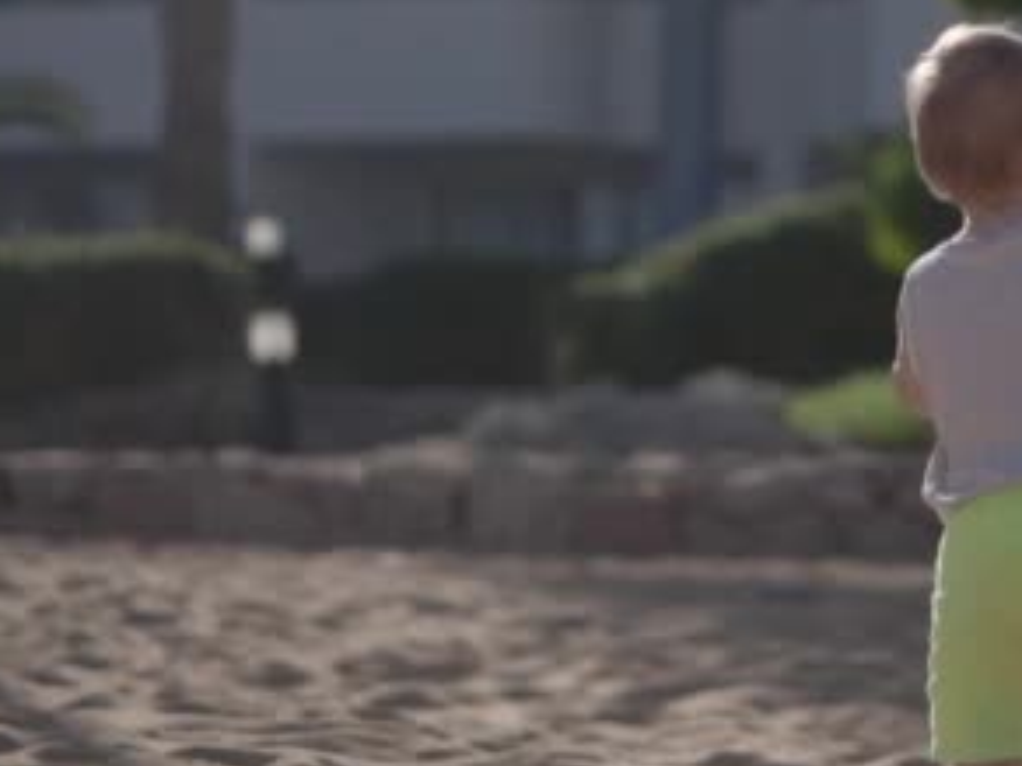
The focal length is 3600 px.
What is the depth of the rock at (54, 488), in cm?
1257.0
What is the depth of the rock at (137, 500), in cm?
1243.8
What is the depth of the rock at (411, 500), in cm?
1207.8
